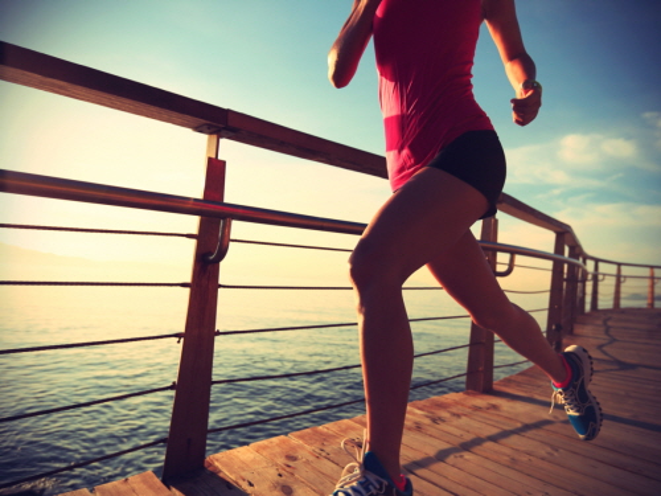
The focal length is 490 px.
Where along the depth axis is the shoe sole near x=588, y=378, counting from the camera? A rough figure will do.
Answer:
Depth: 1.5 m.
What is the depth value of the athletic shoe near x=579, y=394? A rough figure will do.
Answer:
The camera is 1.4 m from the athletic shoe near x=579, y=394.
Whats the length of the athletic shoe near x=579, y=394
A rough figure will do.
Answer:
It comes to about 0.3 m.
